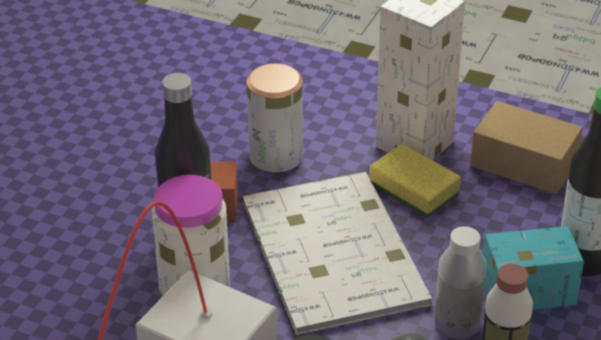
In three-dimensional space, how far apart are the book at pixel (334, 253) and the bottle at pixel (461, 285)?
about 0.19 m

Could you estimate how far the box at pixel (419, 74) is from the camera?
about 1.64 m

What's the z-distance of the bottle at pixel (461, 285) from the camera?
about 1.45 m

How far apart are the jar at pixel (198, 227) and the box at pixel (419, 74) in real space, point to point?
about 0.35 m

